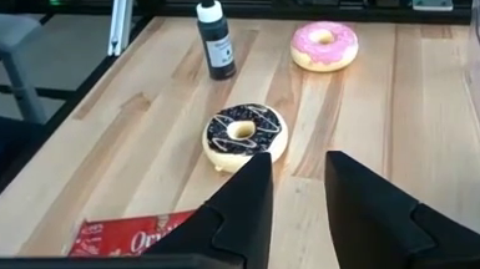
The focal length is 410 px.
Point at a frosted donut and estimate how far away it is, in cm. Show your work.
Pixel: (324, 45)
Endpoints: (291, 46), (357, 46)
Apparent size = 357 - 291 = 66 px
Physical size ≈ 8.0 cm
Depth = focal length × physical size / apparent size = 410 × 8.0 / 66 = 49.7 cm
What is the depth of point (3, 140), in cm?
46.0
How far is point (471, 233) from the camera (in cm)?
6.4
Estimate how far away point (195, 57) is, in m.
0.549
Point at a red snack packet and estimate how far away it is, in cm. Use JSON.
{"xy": [125, 237], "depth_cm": 33.3}
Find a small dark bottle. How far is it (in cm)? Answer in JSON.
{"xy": [213, 26], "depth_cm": 45.4}
